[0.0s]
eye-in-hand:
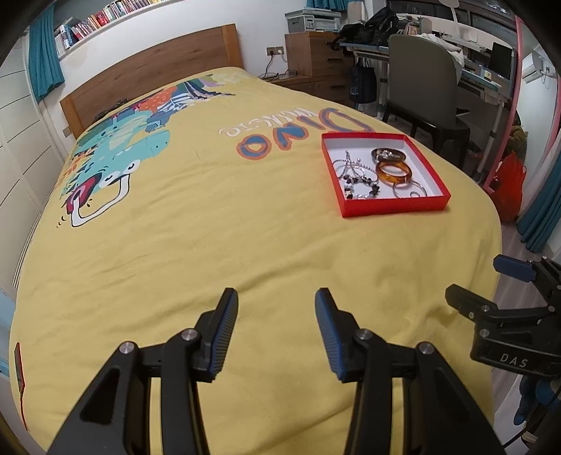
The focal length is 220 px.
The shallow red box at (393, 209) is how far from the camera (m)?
0.305
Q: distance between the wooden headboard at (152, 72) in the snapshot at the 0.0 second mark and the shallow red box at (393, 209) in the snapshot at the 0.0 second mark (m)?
1.874
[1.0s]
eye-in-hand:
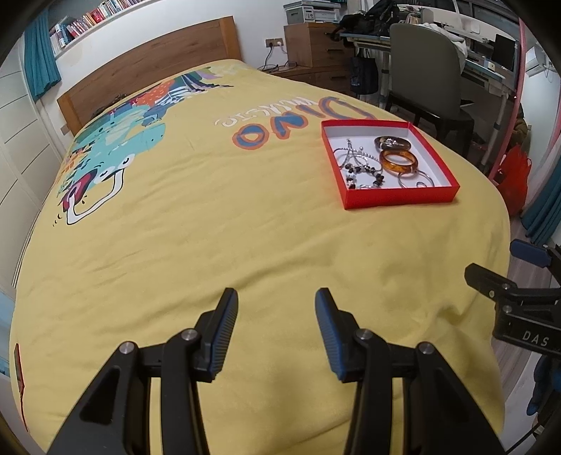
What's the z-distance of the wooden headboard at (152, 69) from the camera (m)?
1.127
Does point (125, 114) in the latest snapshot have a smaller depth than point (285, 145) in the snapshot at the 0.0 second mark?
no
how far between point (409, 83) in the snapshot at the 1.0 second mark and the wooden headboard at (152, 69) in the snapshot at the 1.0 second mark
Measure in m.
1.732
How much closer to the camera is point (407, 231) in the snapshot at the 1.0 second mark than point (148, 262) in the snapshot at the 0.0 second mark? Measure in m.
0.049
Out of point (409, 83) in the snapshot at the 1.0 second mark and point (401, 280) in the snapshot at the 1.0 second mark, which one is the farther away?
point (409, 83) in the snapshot at the 1.0 second mark
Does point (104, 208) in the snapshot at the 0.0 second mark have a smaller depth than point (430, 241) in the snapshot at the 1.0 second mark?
no
